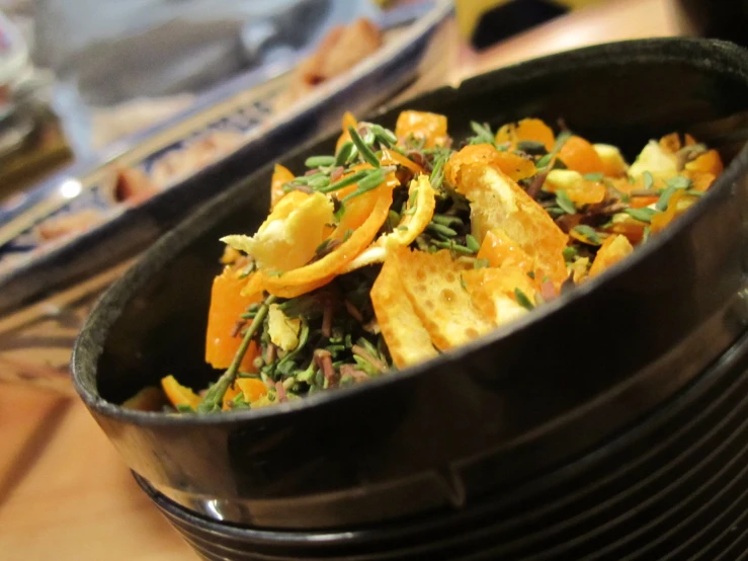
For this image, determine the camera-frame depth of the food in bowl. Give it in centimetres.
approximately 12.8 cm

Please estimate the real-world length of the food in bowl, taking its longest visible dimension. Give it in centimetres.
approximately 7.8 cm

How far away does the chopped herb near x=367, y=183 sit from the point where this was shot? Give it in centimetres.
approximately 13.0 cm

